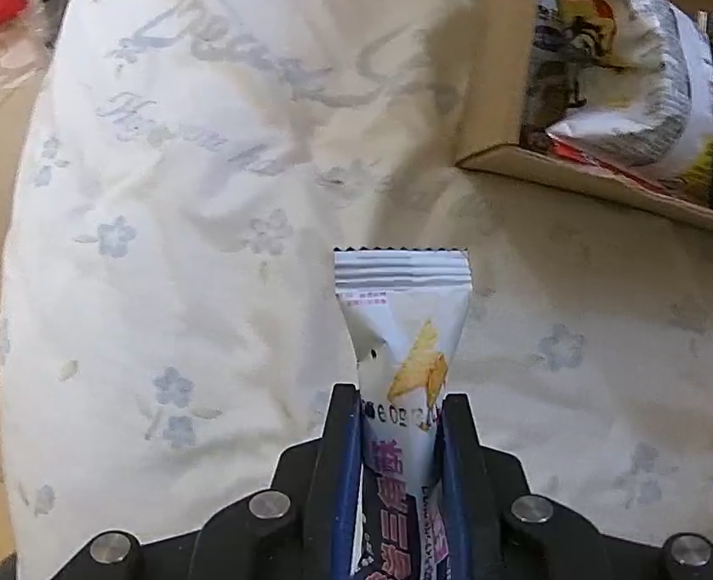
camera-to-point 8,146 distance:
750 millimeters
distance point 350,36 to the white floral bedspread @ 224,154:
97 millimeters
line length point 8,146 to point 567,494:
956 millimeters
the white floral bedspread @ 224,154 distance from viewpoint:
233 millimeters
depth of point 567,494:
202 millimeters
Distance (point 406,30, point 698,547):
270 millimeters
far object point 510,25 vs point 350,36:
point 350,36
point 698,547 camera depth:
60 millimeters
